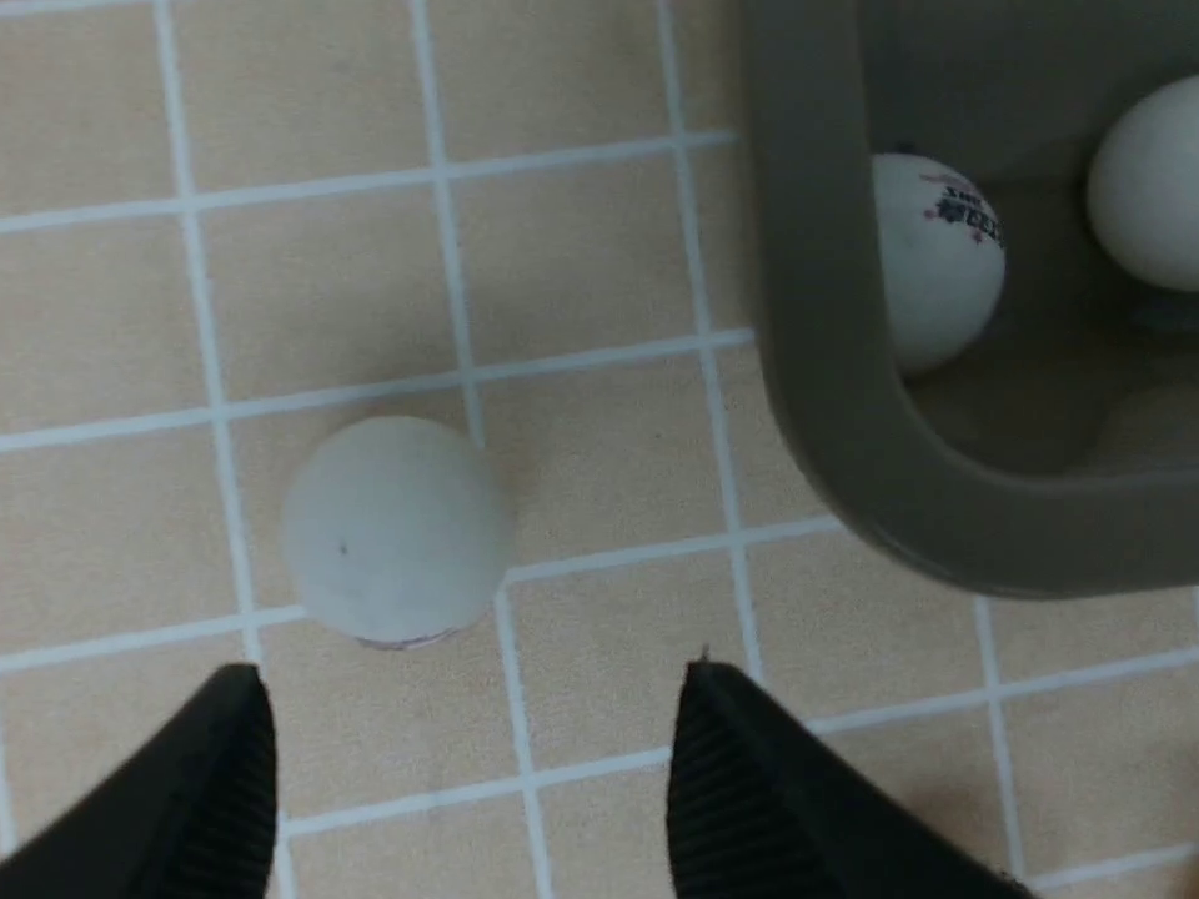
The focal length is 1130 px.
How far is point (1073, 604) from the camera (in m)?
0.229
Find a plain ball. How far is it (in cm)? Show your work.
Location: (1169, 160)
Opposite edges: (1165, 88), (1165, 287)
Apparent size = 287 − 88 = 199 px
True size ≈ 3.6 cm
Depth = focal length × true size / apparent size = 1130 × 3.6 / 199 = 20.4 cm
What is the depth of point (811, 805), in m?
0.086
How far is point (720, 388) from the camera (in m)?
0.221
